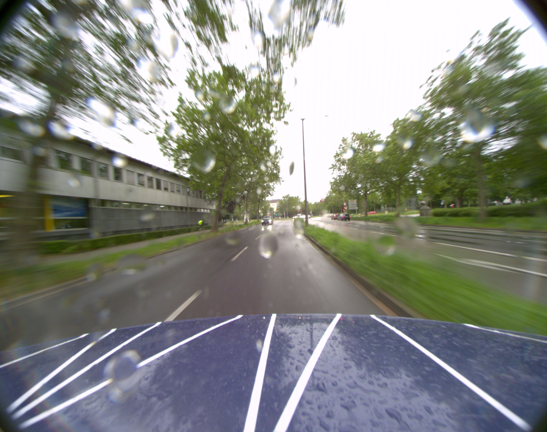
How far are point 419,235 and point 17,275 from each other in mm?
17154

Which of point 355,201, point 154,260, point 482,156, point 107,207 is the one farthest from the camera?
point 355,201

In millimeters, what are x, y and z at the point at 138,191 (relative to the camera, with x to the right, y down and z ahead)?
(-15502, -3075, 21927)

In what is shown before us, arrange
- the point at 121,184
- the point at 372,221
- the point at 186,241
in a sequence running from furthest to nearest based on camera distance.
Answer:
the point at 372,221, the point at 121,184, the point at 186,241

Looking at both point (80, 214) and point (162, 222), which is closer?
point (80, 214)

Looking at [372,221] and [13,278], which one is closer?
[13,278]

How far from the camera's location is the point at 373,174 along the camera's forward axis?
27.5 meters

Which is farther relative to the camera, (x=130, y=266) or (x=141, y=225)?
(x=141, y=225)

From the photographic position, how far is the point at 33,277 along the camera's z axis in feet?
16.1

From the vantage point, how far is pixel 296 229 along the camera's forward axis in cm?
2139

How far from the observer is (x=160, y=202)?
25382 mm

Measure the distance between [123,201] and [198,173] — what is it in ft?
28.5

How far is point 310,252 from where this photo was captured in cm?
844

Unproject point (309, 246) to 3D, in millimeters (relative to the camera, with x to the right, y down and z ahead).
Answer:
(1846, 1480, 10110)

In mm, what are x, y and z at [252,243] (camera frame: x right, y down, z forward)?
(-1344, 1572, 11748)

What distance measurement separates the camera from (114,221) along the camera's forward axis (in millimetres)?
19251

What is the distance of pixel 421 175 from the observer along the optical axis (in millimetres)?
23952

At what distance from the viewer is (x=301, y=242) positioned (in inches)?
449

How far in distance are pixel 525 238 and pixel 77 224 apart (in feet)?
108

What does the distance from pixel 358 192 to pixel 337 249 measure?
35.2 m

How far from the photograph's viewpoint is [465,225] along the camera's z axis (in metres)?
15.4

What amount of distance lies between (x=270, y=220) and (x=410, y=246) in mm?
27172

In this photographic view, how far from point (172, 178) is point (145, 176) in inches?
213
